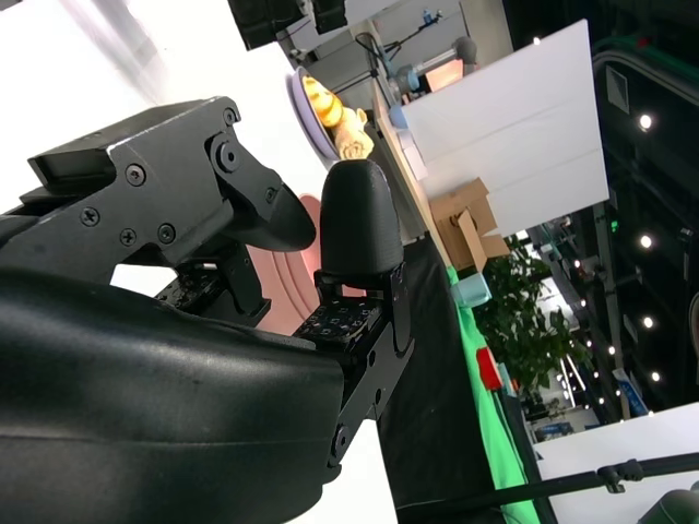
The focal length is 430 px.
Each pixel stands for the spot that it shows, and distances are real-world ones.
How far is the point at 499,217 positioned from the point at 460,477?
1967 mm

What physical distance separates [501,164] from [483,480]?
1.905 meters

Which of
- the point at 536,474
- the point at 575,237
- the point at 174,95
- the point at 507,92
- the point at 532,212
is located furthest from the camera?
the point at 575,237

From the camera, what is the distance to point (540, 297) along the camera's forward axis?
4.223m

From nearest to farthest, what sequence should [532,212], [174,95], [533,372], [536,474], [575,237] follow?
[174,95] → [536,474] → [532,212] → [533,372] → [575,237]

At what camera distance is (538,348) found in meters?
3.665

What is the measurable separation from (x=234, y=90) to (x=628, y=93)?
434.0 cm

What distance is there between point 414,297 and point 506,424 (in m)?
0.441

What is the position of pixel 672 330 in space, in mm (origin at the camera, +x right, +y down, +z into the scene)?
(3275, 672, 4358)

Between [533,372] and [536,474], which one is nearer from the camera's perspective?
[536,474]

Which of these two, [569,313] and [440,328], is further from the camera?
[569,313]

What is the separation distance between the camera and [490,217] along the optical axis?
2.404 m

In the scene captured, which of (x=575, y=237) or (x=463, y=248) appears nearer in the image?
(x=463, y=248)

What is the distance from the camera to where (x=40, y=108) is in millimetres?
244

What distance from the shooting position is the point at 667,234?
4.048 m

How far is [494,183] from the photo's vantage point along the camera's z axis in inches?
94.63

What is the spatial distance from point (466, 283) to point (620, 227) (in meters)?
4.129

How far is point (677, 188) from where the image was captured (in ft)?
12.412

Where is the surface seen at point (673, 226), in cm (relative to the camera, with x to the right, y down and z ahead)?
(295.6, -35.2, 392.1)

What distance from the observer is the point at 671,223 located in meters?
3.933

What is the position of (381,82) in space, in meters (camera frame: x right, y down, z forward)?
(0.151, -0.945, 2.224)

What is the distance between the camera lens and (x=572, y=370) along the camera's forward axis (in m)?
4.452

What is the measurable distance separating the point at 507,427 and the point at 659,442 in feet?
2.599
